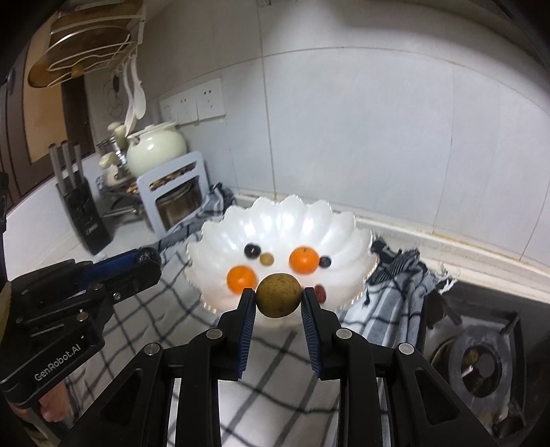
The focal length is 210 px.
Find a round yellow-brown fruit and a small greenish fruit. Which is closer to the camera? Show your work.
Round yellow-brown fruit: pixel (278, 295), depth ≈ 11.2 cm
Small greenish fruit: pixel (265, 259), depth ≈ 34.5 cm
Depths: 11.2 < 34.5
Closer: round yellow-brown fruit
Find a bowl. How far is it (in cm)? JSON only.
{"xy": [337, 227], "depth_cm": 37.1}
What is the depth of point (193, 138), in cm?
48.7
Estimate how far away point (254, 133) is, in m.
0.401
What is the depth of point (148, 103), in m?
0.484
